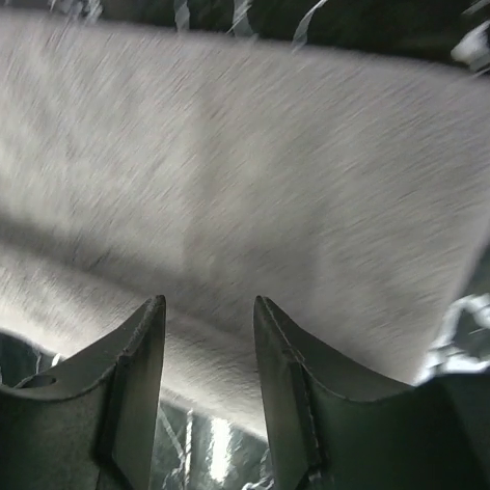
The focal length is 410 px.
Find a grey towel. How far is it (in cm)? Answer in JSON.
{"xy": [100, 168], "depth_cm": 17.2}
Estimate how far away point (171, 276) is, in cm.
18.0
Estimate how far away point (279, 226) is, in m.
0.15
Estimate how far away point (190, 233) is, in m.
0.17
